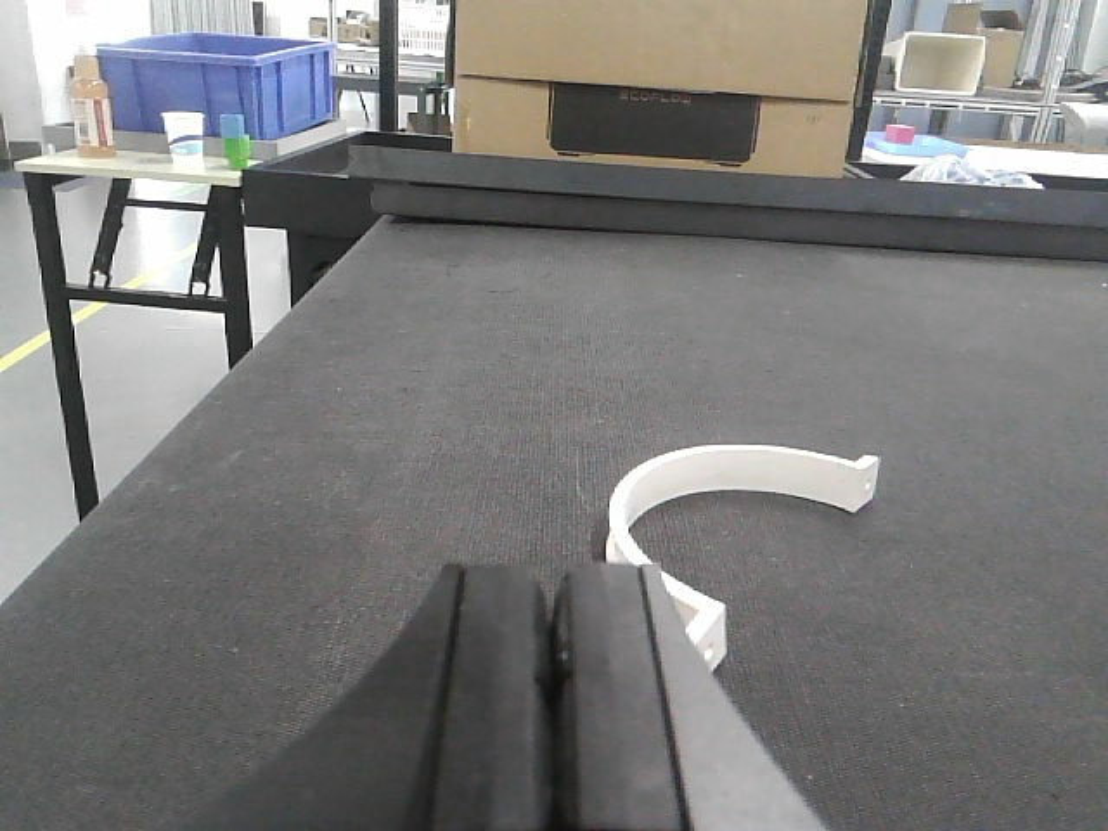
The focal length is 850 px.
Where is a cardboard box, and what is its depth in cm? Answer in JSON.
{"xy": [786, 137], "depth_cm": 97.6}
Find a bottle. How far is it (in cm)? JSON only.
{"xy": [90, 96], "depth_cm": 140.5}
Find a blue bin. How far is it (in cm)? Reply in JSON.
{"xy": [267, 78], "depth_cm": 151.7}
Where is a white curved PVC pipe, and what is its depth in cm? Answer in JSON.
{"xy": [764, 468], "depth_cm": 45.4}
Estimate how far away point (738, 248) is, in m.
0.95
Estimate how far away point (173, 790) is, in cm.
26.1
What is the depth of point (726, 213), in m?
0.98
